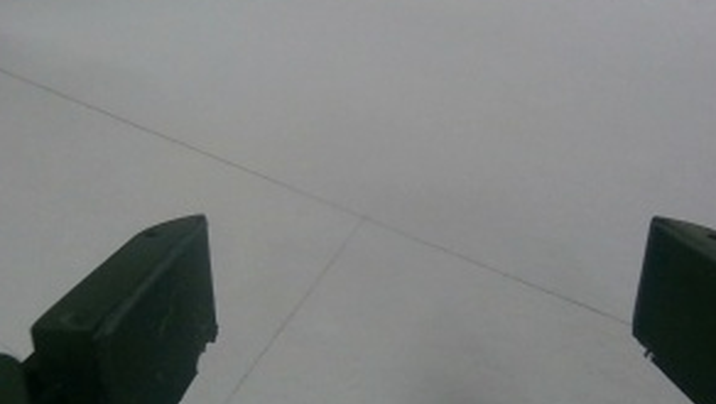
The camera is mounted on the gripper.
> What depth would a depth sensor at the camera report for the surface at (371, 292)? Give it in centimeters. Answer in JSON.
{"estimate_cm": 16.1}
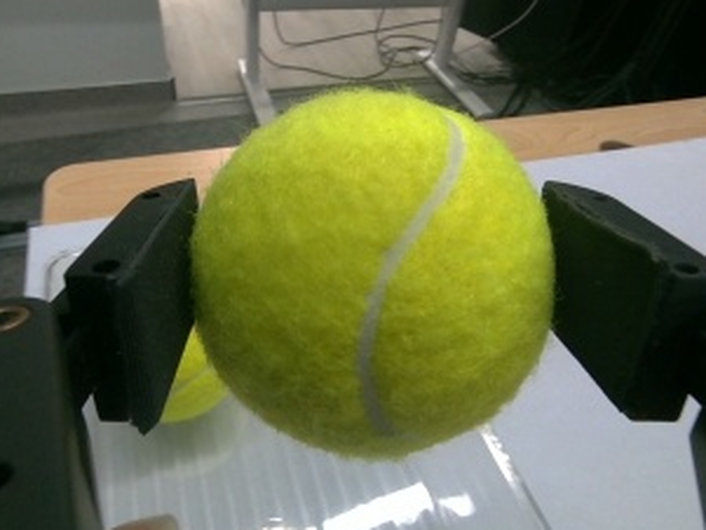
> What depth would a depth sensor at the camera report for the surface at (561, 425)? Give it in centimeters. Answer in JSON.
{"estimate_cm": 28.2}
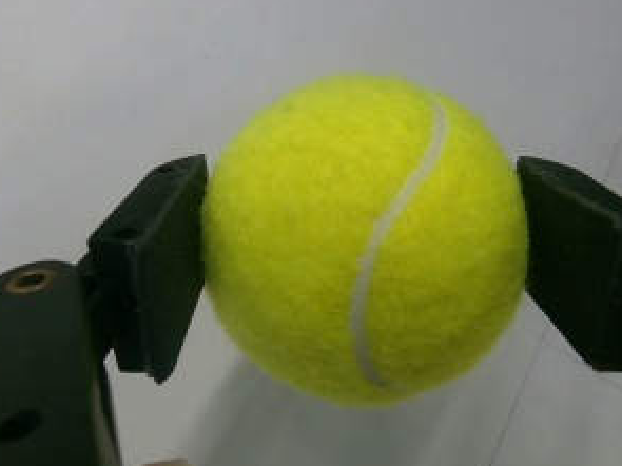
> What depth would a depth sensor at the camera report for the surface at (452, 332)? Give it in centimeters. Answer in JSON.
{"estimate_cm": 8.3}
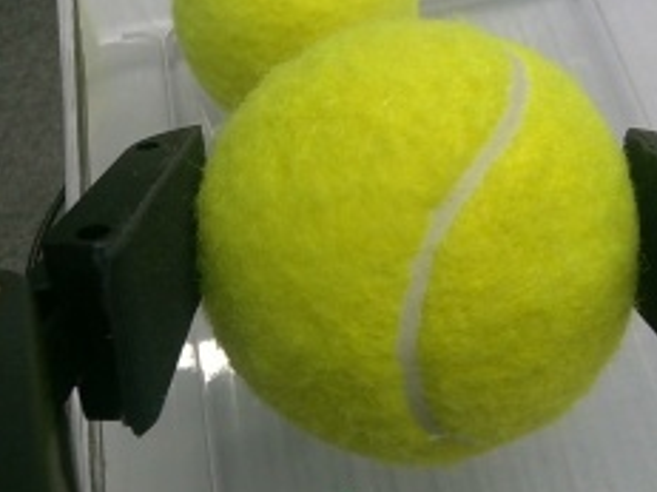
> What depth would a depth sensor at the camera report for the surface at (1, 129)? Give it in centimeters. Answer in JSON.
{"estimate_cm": 99.5}
